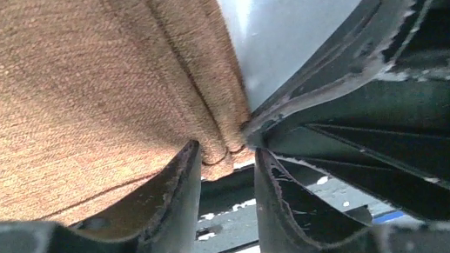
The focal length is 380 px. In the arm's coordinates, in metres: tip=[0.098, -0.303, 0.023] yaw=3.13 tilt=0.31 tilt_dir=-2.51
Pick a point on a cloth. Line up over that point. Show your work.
Cloth: pixel (50, 68)
Where the gripper would land: (224, 147)
Error right in the picture ≈ -0.054 m
Error up in the picture ≈ 0.045 m
Picture right, in the arm's axes = (cos(yaw), sin(yaw)) = (cos(3.13), sin(3.13)) = (-1.000, 0.012)
Picture up, in the arm's axes = (-sin(yaw), cos(yaw)) = (-0.012, -1.000)
Move = error right × picture right + error up × picture up = -0.054 × (-1.000, 0.012) + 0.045 × (-0.012, -1.000) = (0.053, -0.046) m
New position = tip + move = (0.098, -0.303) + (0.053, -0.046) = (0.151, -0.349) m
Distance to move = √(0.053² + (-0.046)²) = 0.070 m
Lined up before moving (within 0.02 m)? 0.070 ≥ 0.02, so no
